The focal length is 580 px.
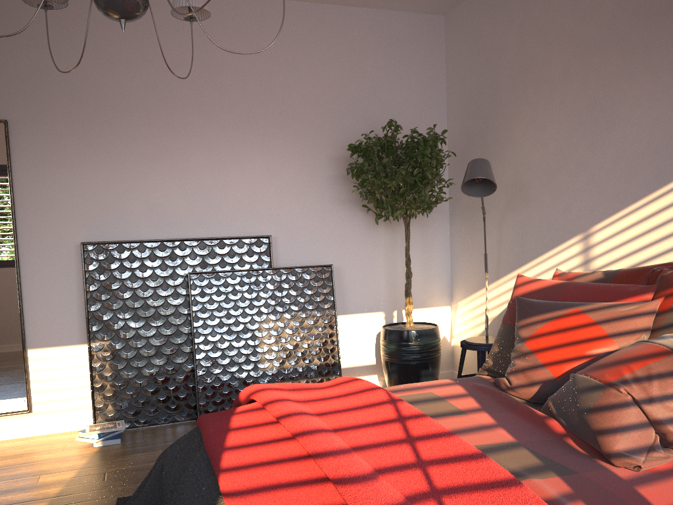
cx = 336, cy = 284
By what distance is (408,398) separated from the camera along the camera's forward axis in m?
2.30

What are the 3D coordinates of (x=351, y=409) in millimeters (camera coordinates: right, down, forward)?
(55, 443, 2056)

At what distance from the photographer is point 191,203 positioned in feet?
13.2

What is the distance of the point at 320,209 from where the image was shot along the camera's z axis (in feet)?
14.2

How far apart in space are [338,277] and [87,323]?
178 centimetres

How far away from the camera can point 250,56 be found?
4.10 m

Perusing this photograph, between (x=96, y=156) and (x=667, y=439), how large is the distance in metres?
3.54

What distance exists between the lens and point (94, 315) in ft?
12.4

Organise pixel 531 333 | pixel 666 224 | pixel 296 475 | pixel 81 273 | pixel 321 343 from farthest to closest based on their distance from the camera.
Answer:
1. pixel 321 343
2. pixel 81 273
3. pixel 666 224
4. pixel 531 333
5. pixel 296 475

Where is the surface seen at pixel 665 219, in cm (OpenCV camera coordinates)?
(158, -31, 280)

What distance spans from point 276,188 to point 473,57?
5.65 ft

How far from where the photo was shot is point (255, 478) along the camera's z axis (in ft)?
5.62

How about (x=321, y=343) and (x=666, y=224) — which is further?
(x=321, y=343)

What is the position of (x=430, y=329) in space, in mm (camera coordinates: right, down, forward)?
(661, 312, 4080)

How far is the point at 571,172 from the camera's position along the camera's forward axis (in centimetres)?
338

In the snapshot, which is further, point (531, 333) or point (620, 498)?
point (531, 333)

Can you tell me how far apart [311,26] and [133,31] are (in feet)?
4.05

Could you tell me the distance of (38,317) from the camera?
12.3 ft

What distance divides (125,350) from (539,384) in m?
2.66

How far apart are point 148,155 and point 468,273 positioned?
2478 mm

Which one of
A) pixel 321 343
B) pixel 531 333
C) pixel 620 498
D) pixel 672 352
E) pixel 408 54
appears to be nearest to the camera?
pixel 620 498

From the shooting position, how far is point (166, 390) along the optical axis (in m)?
3.92

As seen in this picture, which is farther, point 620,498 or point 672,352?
point 672,352
